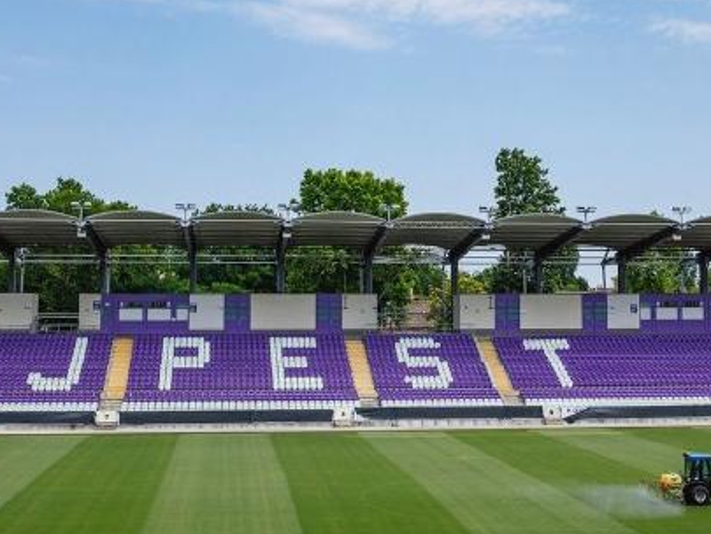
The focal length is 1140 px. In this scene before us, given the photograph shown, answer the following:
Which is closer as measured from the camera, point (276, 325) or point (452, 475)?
point (452, 475)

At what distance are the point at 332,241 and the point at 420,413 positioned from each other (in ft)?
37.0

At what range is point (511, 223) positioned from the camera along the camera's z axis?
164 feet

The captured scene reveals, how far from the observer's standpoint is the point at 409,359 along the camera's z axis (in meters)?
52.9

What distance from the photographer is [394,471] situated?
106 feet

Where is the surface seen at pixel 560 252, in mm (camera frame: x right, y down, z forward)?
(10498, -759, 57976)

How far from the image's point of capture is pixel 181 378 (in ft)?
164

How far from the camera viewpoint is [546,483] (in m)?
29.6

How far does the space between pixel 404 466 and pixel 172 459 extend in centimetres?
719

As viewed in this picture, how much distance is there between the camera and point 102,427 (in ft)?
146

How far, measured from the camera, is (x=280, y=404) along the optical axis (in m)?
46.8

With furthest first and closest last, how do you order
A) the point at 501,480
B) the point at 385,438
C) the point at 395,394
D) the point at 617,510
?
1. the point at 395,394
2. the point at 385,438
3. the point at 501,480
4. the point at 617,510

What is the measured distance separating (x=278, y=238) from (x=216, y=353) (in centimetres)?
599

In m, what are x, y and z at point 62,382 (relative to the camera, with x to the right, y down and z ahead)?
(-12.47, 4.88, 49.32)

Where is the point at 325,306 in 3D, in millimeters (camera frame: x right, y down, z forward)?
(-1439, 1917, 55803)

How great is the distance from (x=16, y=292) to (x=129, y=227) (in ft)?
29.1

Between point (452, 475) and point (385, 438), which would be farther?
point (385, 438)

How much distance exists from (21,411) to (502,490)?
75.7 feet

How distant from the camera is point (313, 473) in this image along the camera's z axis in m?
32.0

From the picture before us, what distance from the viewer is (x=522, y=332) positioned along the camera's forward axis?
186 ft

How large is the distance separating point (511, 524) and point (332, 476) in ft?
26.5

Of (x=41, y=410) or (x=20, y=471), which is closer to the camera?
(x=20, y=471)

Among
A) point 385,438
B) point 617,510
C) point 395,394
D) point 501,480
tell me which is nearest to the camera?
point 617,510
